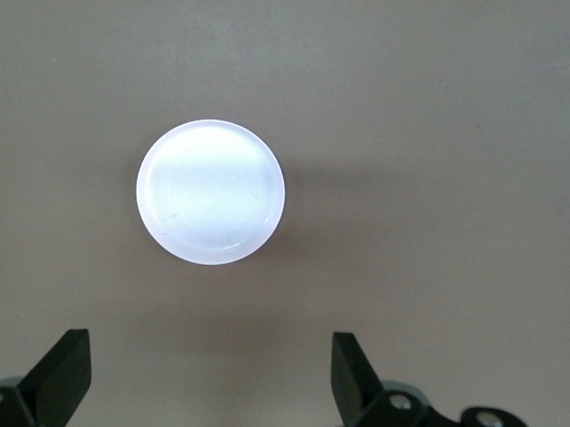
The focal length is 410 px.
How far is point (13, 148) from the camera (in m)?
0.525
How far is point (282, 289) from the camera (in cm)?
55.8
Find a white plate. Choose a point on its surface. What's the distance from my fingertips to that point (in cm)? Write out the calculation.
Where the fingertips would meet: at (214, 342), depth ~ 16.4 cm
White plate: at (210, 192), depth ~ 52.9 cm
Forward = object depth - fingertip depth = 52.9 - 16.4 = 36.5 cm
Right of the fingertips ~ -2.9 cm
Down from the fingertips ~ -5.9 cm
Total distance = sqrt(forward**2 + right**2 + down**2) = sqrt(36.5**2 + (-2.9)**2 + (-5.9)**2) = 37.1 cm
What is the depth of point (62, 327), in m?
0.572
